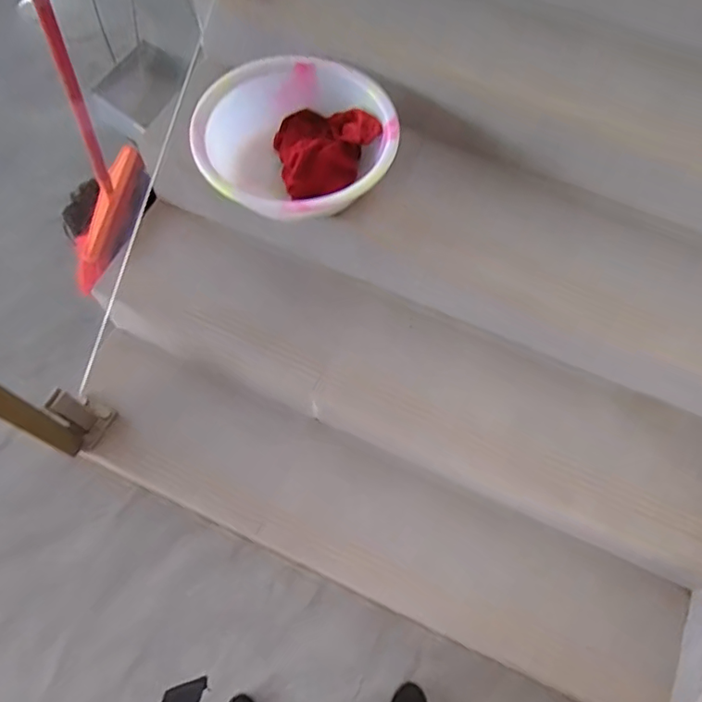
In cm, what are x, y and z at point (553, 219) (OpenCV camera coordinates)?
(42.8, -27.7, 114.4)

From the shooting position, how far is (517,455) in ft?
3.634

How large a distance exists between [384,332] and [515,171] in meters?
0.427

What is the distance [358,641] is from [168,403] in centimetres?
62.8

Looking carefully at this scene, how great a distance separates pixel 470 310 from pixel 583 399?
292 millimetres

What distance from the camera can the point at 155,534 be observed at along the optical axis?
1.220 m

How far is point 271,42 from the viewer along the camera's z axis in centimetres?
119.6

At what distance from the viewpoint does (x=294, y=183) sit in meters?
0.924

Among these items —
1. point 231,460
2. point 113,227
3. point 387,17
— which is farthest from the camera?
point 113,227

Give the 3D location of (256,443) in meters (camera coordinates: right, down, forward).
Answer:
(-0.192, 0.189, 1.106)

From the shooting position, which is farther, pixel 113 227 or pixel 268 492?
pixel 113 227

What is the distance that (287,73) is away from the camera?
106.6 cm

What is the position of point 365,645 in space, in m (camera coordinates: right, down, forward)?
(0.029, 0.599, 1.102)

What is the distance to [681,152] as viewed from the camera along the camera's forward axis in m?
1.093

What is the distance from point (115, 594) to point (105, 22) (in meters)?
1.413

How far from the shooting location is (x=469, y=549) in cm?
108.8

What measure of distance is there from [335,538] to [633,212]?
0.909 meters

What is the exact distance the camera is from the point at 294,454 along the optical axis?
108.8 cm

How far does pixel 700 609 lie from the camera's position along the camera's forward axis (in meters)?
0.975

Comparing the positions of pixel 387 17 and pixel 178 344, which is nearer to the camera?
pixel 387 17

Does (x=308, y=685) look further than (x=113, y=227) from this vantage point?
No

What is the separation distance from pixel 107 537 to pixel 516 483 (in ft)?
2.841

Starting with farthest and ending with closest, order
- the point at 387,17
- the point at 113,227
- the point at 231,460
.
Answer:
the point at 113,227 → the point at 231,460 → the point at 387,17
